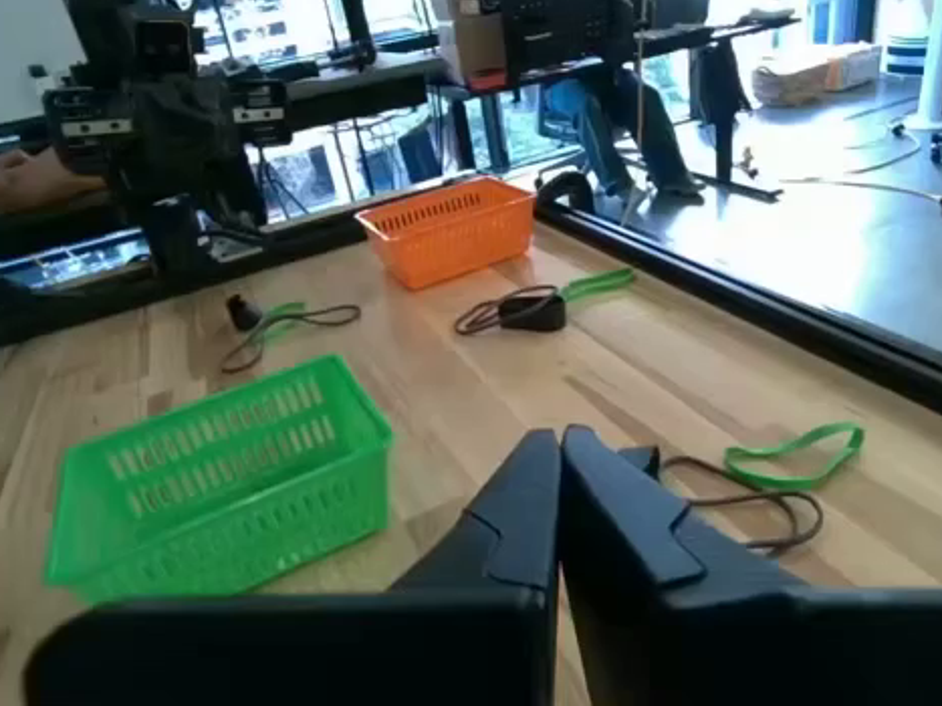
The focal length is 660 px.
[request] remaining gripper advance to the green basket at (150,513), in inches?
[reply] Around 8.3 inches to go.
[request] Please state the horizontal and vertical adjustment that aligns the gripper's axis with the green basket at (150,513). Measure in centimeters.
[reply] The gripper should go 20.8 centimeters left and 16.1 centimeters down.
